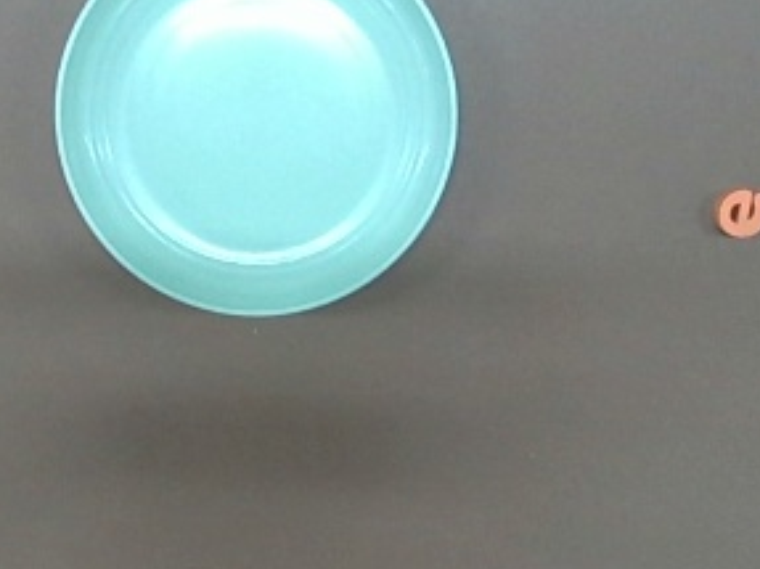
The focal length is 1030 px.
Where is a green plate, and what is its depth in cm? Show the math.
Location: (258, 80)
Edges: (56, 113), (456, 113)
Size in pixels = 456 − 56 = 400 px
Actual size ≈ 19.6 cm
Distance from the camera = focal length × actual size ÷ size in pixels = 1030 × 19.6 ÷ 400 = 50.5 cm
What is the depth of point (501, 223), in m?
0.535
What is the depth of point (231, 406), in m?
0.559
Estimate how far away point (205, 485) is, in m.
0.569
